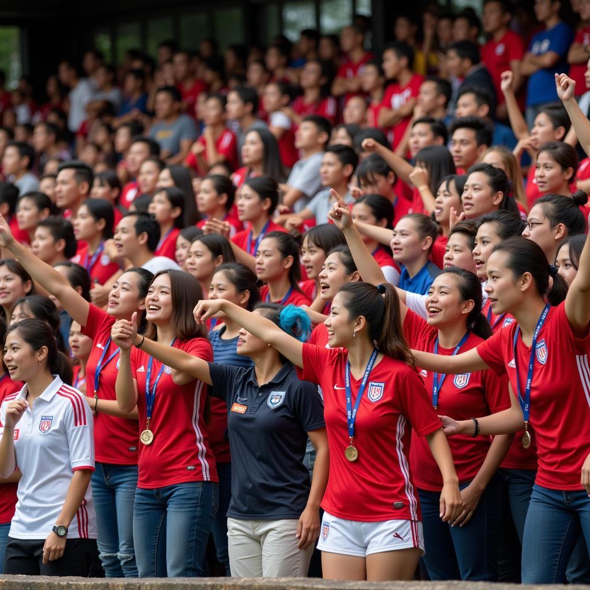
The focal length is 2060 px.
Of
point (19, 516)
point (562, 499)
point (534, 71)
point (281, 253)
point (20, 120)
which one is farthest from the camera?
point (20, 120)

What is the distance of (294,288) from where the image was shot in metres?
12.2

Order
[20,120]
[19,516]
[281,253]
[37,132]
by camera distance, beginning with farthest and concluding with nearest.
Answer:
[20,120], [37,132], [281,253], [19,516]

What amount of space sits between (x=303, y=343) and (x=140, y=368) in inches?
59.0

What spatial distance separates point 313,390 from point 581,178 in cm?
434

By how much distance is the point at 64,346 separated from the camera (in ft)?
39.5

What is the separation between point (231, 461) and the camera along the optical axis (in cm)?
1015

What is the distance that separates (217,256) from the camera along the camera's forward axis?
41.0ft

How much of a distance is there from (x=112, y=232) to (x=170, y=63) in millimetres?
10330

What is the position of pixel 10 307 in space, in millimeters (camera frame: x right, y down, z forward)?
(-1875, 82, 13523)

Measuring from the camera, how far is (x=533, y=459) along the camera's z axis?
944 cm

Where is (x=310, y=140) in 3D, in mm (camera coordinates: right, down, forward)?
(136, -1323, 17578)

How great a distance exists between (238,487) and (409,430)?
1050mm

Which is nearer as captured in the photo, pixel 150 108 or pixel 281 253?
pixel 281 253

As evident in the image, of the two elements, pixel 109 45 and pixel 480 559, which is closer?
pixel 480 559

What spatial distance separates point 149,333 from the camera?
10766 millimetres

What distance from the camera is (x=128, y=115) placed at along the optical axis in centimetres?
2564

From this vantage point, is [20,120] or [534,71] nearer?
[534,71]

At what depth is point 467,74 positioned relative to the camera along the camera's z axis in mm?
18656

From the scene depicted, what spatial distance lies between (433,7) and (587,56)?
5.00 metres

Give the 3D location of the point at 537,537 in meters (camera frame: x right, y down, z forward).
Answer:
(0.97, 0.96, 8.17)

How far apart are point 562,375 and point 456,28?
12.7 meters

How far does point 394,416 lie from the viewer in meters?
8.66
